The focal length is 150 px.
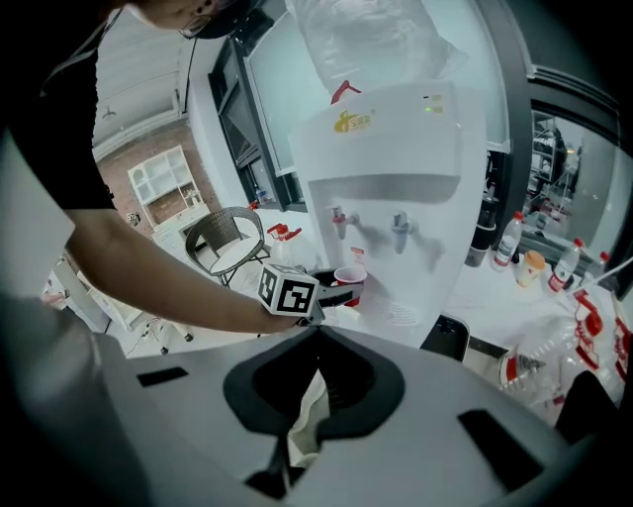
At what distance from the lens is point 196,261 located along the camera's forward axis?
0.772 m

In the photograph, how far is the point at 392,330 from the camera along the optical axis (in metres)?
0.358

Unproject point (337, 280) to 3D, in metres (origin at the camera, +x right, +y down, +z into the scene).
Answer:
(0.039, 0.064, 0.321)

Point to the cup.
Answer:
[350,278]

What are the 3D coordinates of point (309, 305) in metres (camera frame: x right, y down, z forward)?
(-0.017, 0.086, 0.231)

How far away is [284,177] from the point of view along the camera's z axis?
1.401 meters

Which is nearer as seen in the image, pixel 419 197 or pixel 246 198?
pixel 419 197

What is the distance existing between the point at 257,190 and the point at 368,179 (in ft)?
6.686

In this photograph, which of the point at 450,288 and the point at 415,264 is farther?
the point at 415,264

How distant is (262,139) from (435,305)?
1.651m

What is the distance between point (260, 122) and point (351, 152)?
150.7 cm

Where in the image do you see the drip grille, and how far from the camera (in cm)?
[404, 314], 29.5 cm

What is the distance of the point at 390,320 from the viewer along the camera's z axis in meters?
0.311

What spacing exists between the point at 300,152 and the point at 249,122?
1590 millimetres

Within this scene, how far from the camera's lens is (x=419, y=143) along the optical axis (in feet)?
0.398

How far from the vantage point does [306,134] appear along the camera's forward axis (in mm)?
208

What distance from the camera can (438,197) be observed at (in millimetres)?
158

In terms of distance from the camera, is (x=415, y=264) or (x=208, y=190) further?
(x=208, y=190)

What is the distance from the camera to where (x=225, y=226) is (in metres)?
1.048
